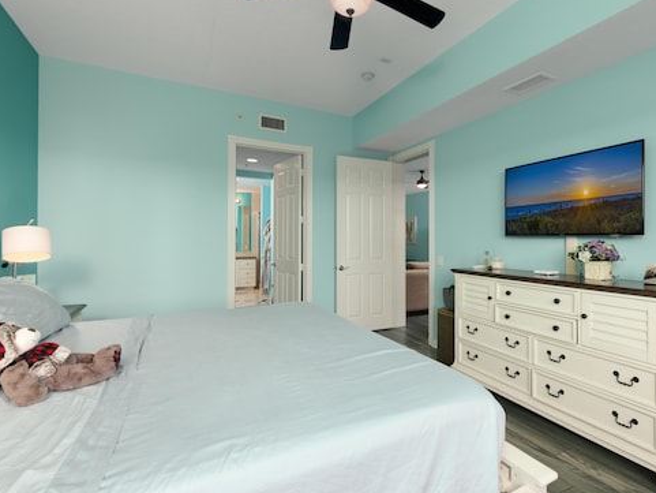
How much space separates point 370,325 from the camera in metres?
4.49

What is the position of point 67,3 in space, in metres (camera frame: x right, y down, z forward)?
(-1.79, -1.70, 2.62)

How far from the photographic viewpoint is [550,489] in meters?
1.66

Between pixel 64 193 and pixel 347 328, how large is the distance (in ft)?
10.1

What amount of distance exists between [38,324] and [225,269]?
7.36ft

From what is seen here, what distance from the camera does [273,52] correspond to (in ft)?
10.1

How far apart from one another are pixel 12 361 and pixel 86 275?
2.55 metres

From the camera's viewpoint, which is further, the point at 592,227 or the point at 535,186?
the point at 535,186

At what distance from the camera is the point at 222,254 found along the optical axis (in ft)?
13.1

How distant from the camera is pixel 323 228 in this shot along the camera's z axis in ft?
14.5

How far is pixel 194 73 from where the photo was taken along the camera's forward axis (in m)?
3.55

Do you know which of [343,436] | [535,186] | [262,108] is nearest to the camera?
[343,436]

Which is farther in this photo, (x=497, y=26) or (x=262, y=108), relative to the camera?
(x=262, y=108)

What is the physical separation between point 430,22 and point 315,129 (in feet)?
8.64

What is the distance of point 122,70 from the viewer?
11.8ft

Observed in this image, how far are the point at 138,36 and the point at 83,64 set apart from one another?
36.1 inches

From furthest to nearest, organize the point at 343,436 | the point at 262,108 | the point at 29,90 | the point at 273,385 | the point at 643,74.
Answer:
the point at 262,108 > the point at 29,90 > the point at 643,74 > the point at 273,385 > the point at 343,436

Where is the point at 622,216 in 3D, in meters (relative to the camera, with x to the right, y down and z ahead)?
(1.92, -0.20, 2.07)

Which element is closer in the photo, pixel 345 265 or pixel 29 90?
pixel 29 90

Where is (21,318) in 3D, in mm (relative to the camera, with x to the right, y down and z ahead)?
(-1293, 304, 1664)

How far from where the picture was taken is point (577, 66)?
2163mm

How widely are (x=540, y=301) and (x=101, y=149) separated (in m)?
4.03

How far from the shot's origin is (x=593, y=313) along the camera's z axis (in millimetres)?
1896
